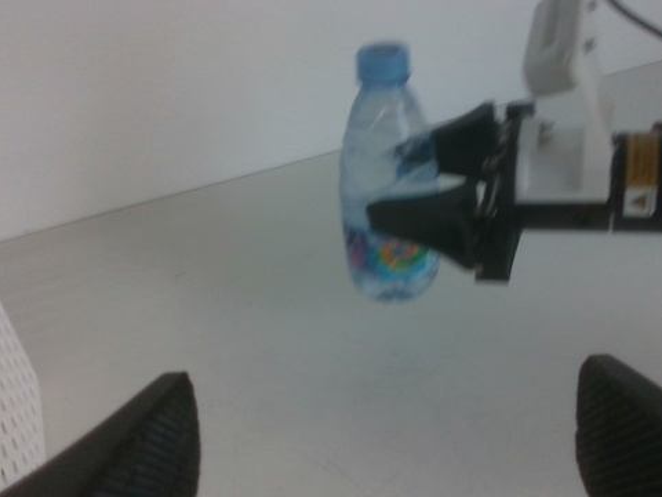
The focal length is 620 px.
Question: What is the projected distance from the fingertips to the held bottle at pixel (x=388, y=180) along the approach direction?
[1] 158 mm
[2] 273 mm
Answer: [2] 273 mm

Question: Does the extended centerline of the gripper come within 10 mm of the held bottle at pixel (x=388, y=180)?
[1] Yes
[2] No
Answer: [2] No

